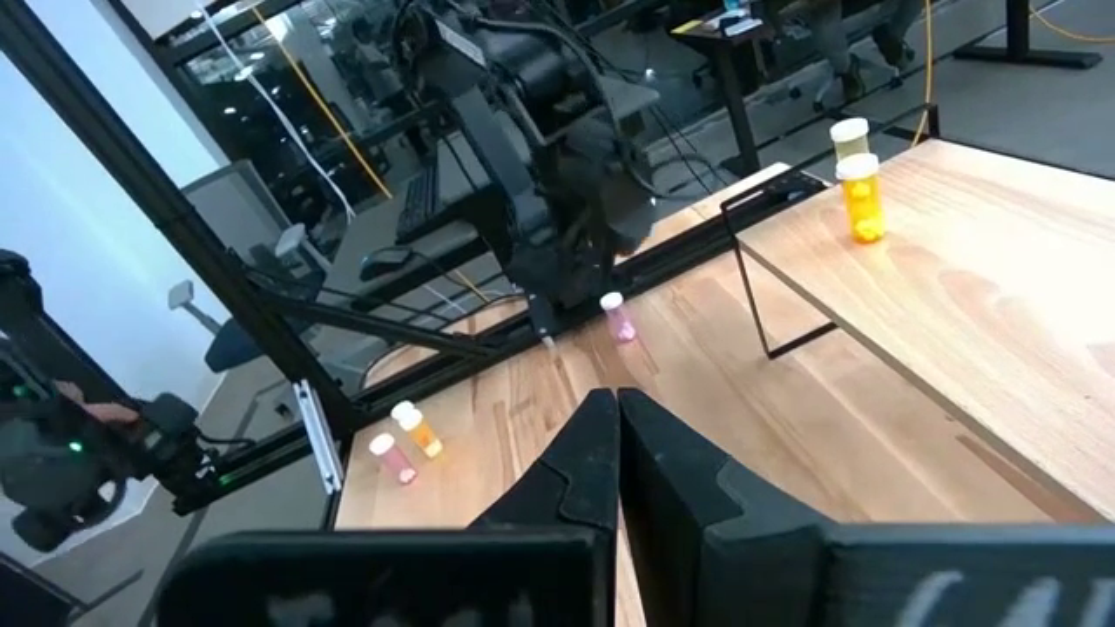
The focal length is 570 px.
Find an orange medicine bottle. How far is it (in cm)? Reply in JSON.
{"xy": [408, 417], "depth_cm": 66.0}
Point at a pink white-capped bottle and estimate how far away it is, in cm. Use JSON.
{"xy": [621, 328], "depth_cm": 71.1}
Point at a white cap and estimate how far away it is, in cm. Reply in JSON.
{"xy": [858, 166], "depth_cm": 40.4}
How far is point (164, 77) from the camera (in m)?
3.041
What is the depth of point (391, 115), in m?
3.509
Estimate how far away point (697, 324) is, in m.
0.678
